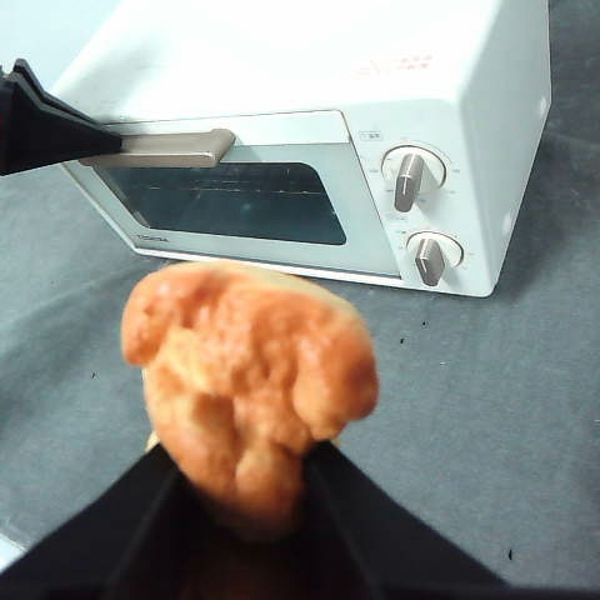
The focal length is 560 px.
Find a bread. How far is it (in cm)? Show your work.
Position in the image: (256, 359)
Endpoints: (125, 308), (323, 439)
Apparent span = sqrt((323 - 125)^2 + (439 - 308)^2) = 237 px
Real span: about 4.1 cm
Depth = focal length * real span / apparent span = 560 * 4.1 / 237 = 9.7 cm
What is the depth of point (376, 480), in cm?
38.9
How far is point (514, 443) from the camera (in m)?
0.365
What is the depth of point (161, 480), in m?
0.091
